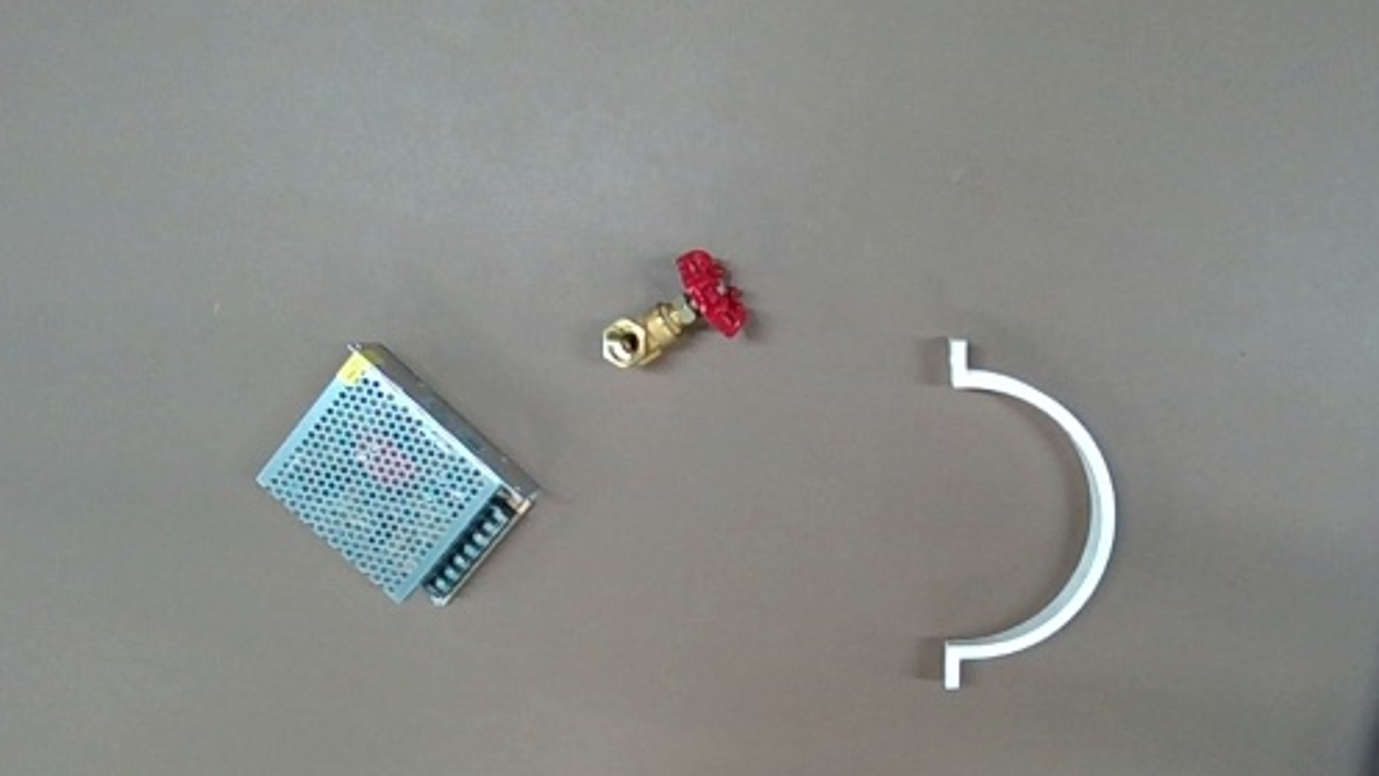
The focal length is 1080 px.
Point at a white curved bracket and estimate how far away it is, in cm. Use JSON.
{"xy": [1102, 496], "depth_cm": 59.2}
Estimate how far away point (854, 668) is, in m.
0.646
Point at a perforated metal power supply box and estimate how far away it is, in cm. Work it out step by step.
Location: (398, 482)
Edge pixels: (312, 407), (485, 555)
Span in the image = √((485 - 312)² + (555 - 407)²) = 228 px
True span ≈ 12.7 cm
Distance from the camera = focal length × true span / span in the image = 1080 × 12.7 / 228 = 60.2 cm
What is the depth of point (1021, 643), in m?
0.611
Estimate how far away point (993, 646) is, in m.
0.612
